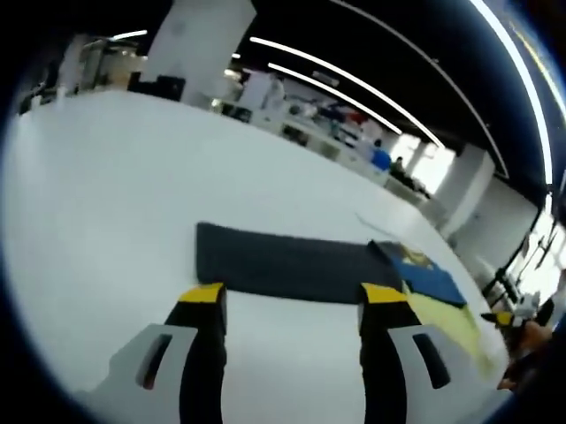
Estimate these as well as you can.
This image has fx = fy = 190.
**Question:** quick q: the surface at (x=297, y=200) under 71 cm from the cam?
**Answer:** yes

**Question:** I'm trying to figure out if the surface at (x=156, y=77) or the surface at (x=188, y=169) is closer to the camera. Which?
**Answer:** the surface at (x=188, y=169)

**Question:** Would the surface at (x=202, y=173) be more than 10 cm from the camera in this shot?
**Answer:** yes

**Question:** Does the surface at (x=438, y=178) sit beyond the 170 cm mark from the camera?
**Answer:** yes

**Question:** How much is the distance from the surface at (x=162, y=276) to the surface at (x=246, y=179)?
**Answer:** 26.7 cm

